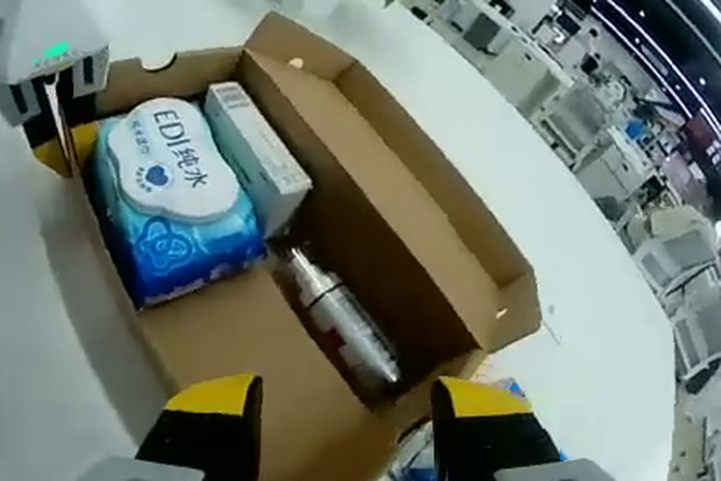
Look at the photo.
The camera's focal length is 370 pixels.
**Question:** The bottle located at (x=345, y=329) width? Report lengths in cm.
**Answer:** 3.7 cm.

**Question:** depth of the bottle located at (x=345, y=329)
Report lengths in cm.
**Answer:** 23.7 cm.

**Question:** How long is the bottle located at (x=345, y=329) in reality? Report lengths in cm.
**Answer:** 12.0 cm.

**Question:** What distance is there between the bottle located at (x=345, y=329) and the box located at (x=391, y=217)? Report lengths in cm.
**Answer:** 8.0 cm.

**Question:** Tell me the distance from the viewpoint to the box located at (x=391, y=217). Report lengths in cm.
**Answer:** 23.1 cm.

